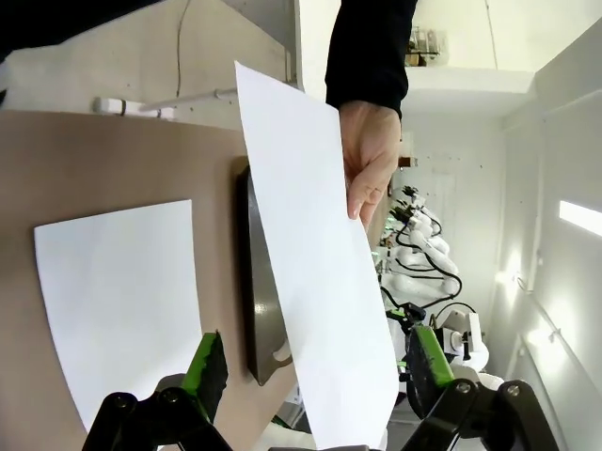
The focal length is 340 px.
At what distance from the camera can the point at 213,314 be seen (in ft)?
1.527

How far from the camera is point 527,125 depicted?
2997 millimetres

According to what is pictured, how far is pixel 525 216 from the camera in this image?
10.689ft

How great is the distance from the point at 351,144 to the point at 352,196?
0.047 meters

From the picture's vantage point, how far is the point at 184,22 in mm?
1509

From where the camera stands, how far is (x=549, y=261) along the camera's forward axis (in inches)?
104.08

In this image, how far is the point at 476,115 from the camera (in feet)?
12.454

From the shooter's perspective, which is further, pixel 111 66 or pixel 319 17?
pixel 111 66

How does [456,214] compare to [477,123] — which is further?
[456,214]

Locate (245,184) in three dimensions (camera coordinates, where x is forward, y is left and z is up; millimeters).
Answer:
(506, 90, 84)

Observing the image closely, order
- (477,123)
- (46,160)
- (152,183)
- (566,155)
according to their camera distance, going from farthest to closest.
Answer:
1. (477,123)
2. (566,155)
3. (152,183)
4. (46,160)

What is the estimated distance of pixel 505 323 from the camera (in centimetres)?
373.4

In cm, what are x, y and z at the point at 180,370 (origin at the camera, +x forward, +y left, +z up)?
(39.0, 15.8, -16.6)

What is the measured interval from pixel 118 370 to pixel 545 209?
3.556m

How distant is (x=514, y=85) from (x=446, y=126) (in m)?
1.278

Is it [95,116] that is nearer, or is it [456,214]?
[95,116]

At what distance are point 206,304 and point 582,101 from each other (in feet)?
9.408

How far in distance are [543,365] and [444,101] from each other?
3.032 metres

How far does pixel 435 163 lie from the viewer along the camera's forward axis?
164.77 inches

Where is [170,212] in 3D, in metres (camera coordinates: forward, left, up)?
(0.372, 0.155, 0.031)

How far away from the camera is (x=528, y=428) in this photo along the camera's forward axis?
0.225ft

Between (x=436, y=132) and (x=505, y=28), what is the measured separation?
1672mm

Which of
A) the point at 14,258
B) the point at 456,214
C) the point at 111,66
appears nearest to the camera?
the point at 14,258
